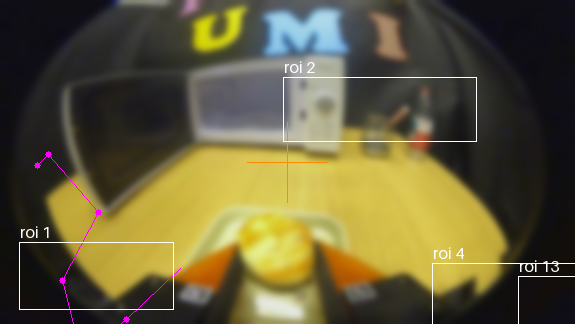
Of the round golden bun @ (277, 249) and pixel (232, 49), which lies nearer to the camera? The round golden bun @ (277, 249)
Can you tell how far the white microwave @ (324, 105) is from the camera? About 336 millimeters
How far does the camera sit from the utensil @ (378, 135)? About 394 millimeters
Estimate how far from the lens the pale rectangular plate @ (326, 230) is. About 193 millimeters
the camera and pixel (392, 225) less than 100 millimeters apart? No
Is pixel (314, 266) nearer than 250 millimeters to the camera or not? Yes
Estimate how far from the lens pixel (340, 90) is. About 318 millimeters
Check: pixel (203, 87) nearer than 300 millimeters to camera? No
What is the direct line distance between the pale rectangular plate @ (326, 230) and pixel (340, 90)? About 285 millimeters
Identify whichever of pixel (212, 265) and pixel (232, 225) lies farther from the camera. Pixel (232, 225)
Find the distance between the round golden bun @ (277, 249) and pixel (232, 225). About 103 millimeters
